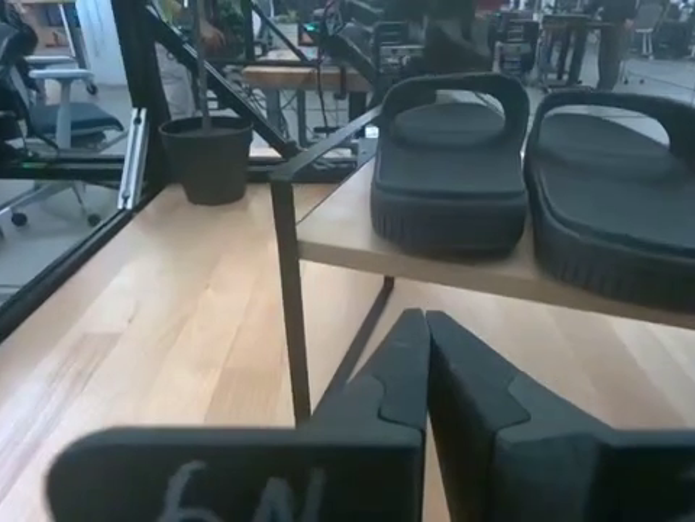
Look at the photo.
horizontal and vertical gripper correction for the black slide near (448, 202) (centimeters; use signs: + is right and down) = [2, -1]
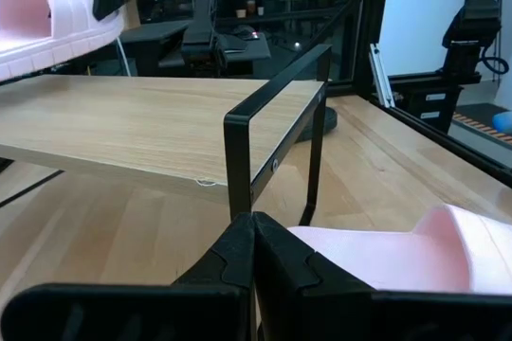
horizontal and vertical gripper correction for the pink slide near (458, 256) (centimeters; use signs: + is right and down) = [16, 7]
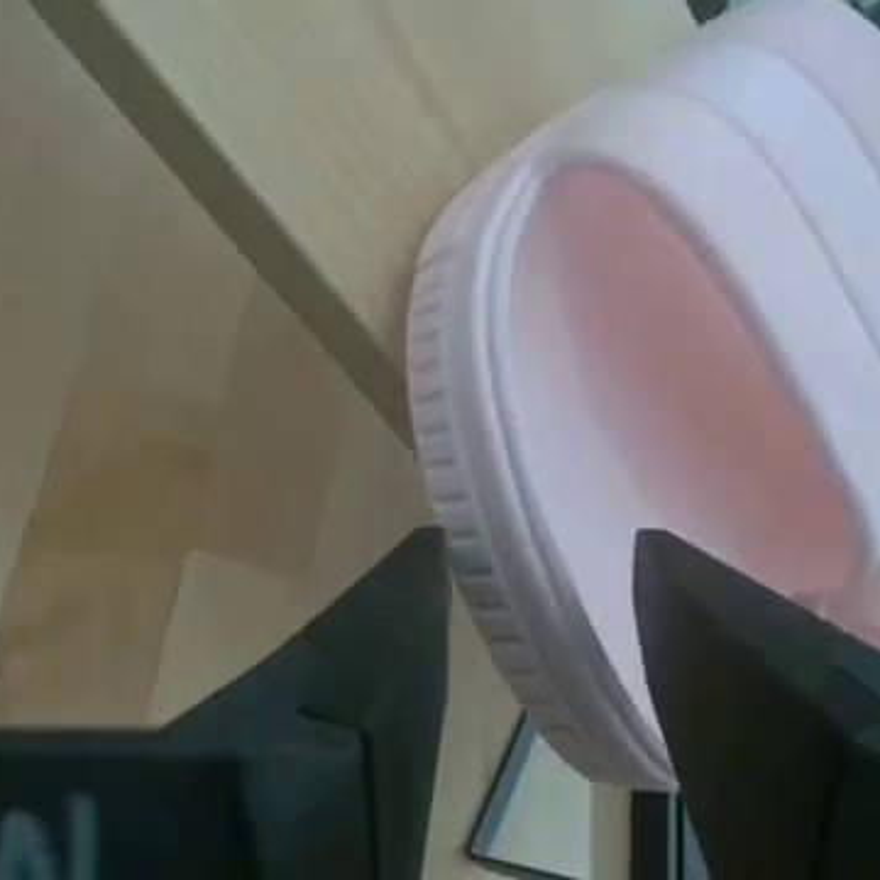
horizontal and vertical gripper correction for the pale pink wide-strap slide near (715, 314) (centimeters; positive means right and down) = [4, -3]
